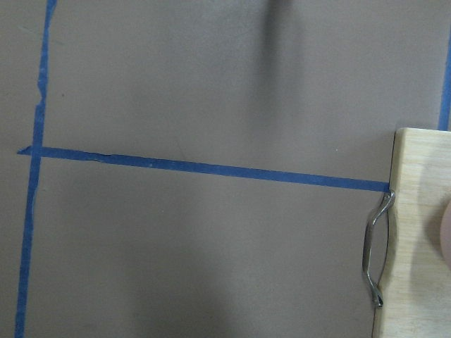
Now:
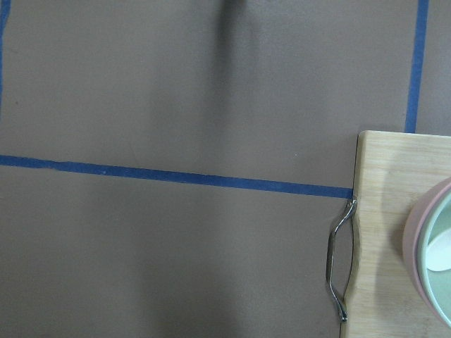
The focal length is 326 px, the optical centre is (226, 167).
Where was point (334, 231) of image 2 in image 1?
[372, 222]
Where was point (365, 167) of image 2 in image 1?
[404, 163]
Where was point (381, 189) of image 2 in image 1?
[418, 183]
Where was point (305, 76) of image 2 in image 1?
[346, 75]
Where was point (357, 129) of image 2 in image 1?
[394, 126]
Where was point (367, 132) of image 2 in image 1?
[406, 129]
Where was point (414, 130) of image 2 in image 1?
[446, 128]
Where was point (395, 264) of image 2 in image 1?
[429, 253]
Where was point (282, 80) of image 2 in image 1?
[325, 78]
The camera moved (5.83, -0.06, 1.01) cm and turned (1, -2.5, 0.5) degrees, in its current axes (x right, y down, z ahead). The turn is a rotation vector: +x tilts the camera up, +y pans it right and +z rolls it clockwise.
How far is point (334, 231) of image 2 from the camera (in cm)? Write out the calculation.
Same point in image 1: (372, 222)
Lens distortion: small
Without the rotation = (372, 222) rotated by (-1, 2.5, -0.5) degrees = (390, 228)
Disparity in x = 390 - 334 = 56 px
Pixels from centre = 390 - 226 = 164 px
Depth = (focal length * move right - pixels from centre * move ahead) / disparity = (326 * 5.83 - 164 * 1.01) / 56 = (1900.58 - 165.64) / 56 = 1734.94 / 56 = 31.0 cm
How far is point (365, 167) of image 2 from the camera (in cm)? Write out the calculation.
Same point in image 1: (404, 163)
Lens distortion: small
Without the rotation = (404, 163) rotated by (-1, 2.5, -0.5) degrees = (423, 167)
Disparity in x = 423 - 365 = 58 px
Pixels from centre = 423 - 226 = 197 px
Depth = (focal length * move right - pixels from centre * move ahead) / disparity = (326 * 5.83 - 197 * 1.01) / 58 = (1900.58 - 198.97) / 58 = 1701.61 / 58 = 29.3 cm
